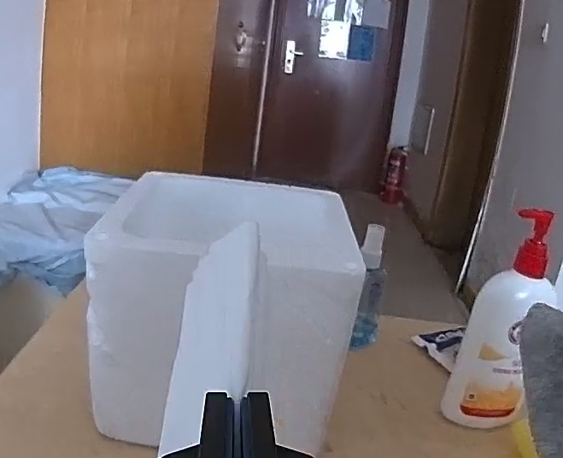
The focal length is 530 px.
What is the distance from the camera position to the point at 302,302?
1.028 ft

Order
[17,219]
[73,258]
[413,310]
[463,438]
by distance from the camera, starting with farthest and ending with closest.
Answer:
[413,310] → [17,219] → [73,258] → [463,438]

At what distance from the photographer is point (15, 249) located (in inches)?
49.70

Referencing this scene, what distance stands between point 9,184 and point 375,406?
4.765 feet

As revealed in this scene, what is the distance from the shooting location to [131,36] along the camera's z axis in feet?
5.153

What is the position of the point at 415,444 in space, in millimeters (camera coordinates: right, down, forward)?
(114, 176, 400)

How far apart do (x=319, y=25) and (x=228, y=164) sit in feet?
6.747

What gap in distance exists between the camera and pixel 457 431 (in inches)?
16.49

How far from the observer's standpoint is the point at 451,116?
3.061 m

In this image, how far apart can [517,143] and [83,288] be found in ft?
6.721

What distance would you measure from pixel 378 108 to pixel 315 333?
3963 mm

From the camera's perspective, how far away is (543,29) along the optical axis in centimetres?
190.0

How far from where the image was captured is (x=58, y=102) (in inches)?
64.65

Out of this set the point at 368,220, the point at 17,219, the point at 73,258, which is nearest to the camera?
the point at 73,258

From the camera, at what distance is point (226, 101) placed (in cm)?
207.3

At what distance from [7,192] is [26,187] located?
2.95 inches

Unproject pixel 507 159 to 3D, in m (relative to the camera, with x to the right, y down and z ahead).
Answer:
(1.026, -0.326, 2.214)

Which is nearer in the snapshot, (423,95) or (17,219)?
(17,219)

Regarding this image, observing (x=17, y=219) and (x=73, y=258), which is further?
(x=17, y=219)

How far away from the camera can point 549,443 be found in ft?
0.483

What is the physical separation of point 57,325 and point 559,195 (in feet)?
5.777

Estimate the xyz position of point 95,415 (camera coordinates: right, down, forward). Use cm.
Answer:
(-13.5, 13.5, 34.9)

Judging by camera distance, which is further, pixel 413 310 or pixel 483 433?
pixel 413 310
